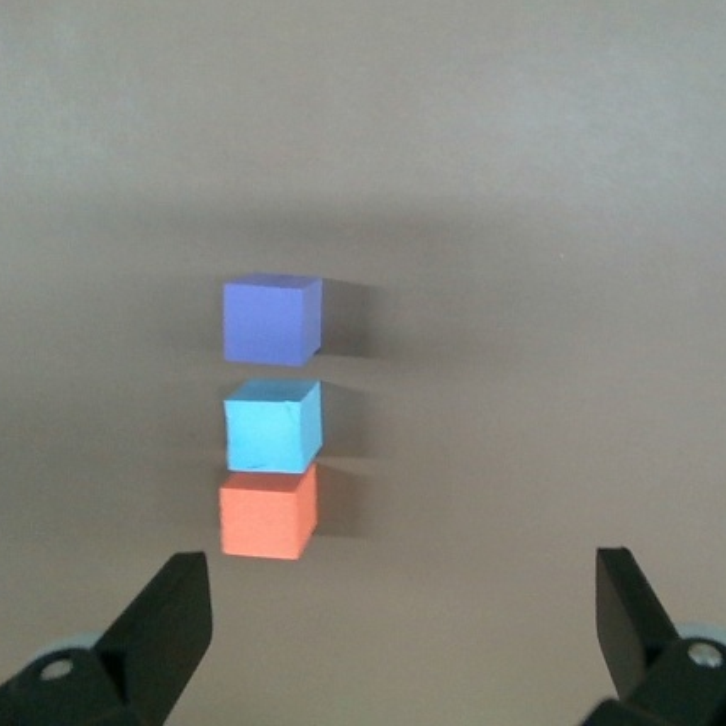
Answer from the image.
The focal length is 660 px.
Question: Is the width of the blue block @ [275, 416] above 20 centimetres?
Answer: No

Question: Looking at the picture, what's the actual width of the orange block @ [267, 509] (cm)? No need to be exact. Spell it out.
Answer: Eight centimetres

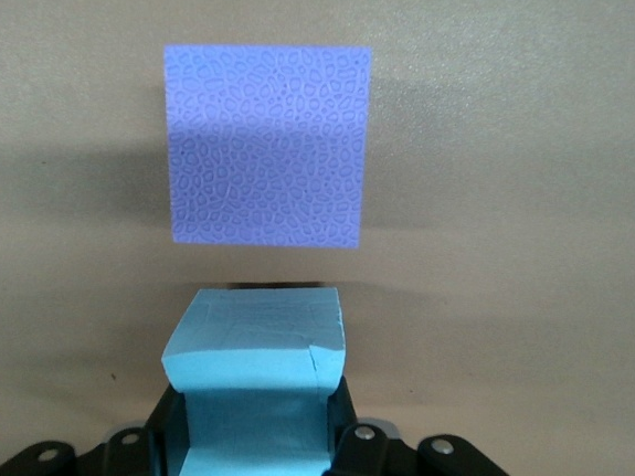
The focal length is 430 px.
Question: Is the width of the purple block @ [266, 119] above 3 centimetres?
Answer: Yes

